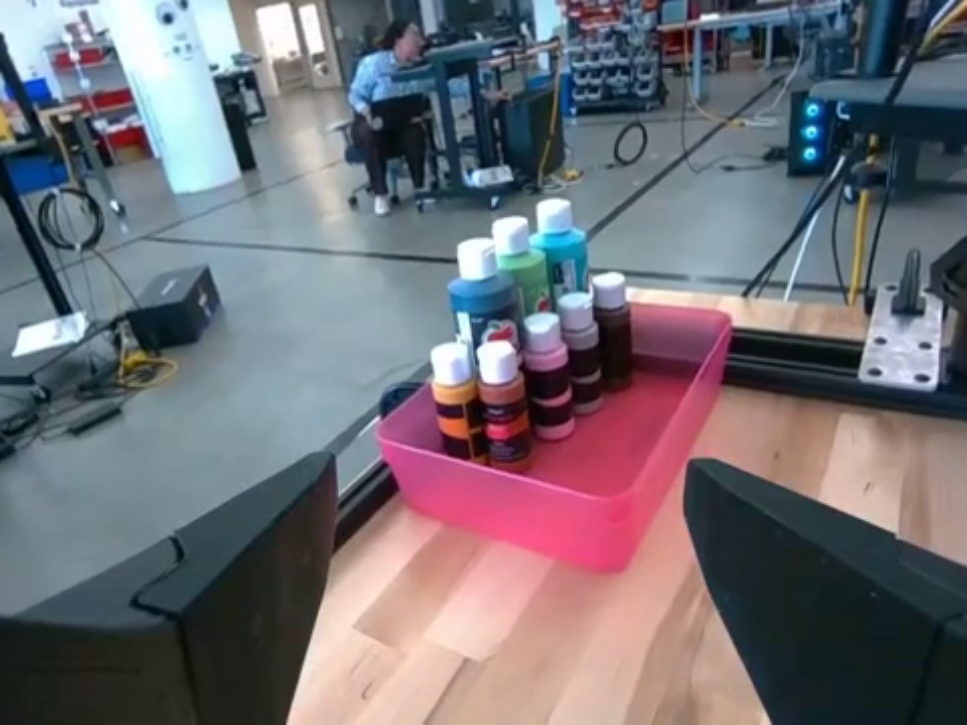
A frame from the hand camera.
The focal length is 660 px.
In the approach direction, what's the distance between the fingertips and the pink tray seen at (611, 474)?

32 cm

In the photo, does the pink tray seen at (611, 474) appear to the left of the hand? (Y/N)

N

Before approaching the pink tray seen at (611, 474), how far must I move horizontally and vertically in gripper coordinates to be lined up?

right: 10 cm, down: 18 cm

